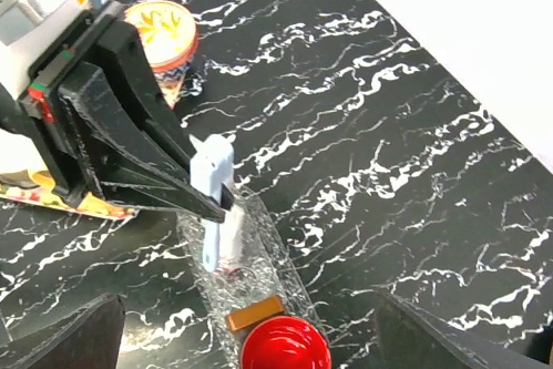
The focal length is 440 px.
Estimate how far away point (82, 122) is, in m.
0.216
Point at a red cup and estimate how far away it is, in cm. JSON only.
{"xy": [285, 350], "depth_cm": 44.4}
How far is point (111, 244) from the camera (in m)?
0.557
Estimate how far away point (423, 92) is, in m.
0.630
